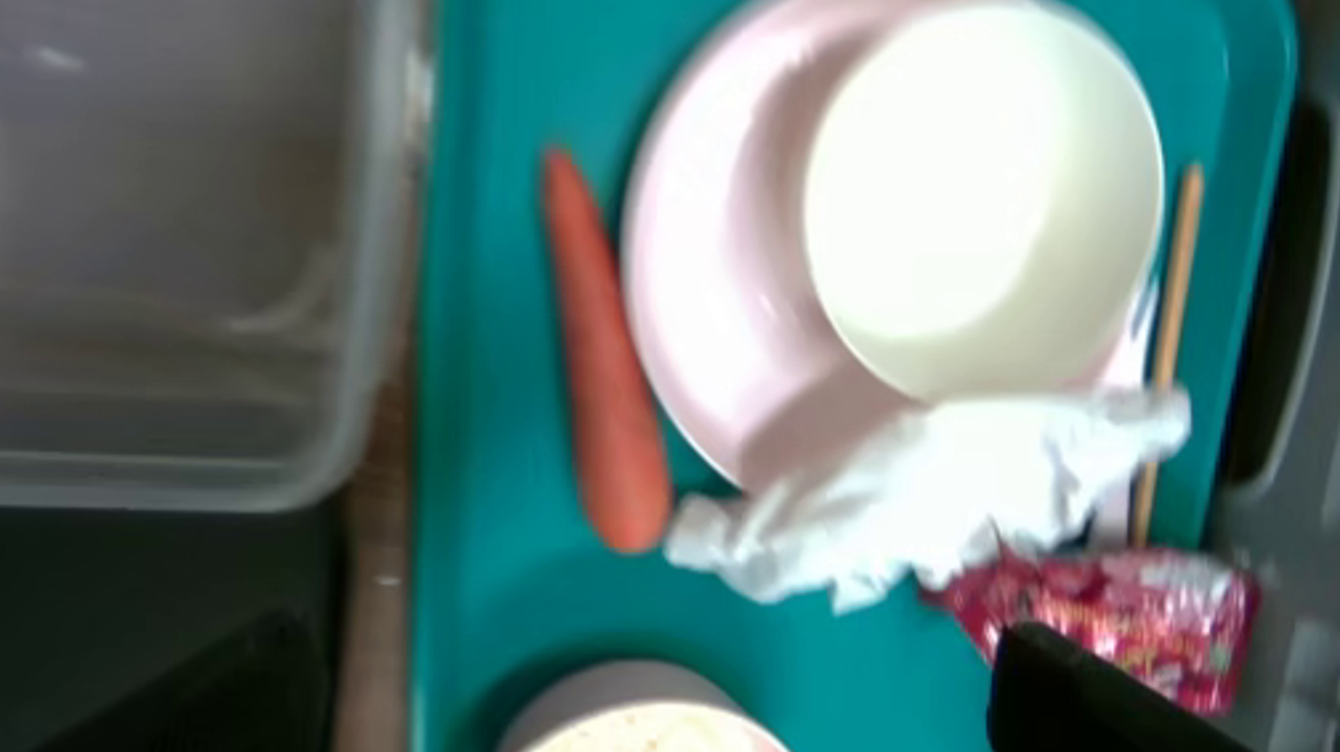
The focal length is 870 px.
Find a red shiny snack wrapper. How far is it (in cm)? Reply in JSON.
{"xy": [1155, 607], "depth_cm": 32.6}
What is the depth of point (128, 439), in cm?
26.3
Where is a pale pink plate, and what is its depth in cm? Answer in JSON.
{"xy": [772, 397], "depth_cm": 30.0}
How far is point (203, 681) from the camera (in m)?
0.073
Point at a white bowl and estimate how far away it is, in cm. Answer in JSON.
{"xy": [985, 171], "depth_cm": 29.9}
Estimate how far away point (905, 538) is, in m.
0.272
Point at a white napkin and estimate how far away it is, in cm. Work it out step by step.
Pixel: (979, 474)
Edge pixels: (715, 573), (1186, 408)
Apparent span = √((1186 - 715)² + (573 - 408)²) = 499 px
Real span ≈ 15.2 cm
Distance = focal length × real span / apparent span = 870 × 15.2 / 499 = 26.5 cm
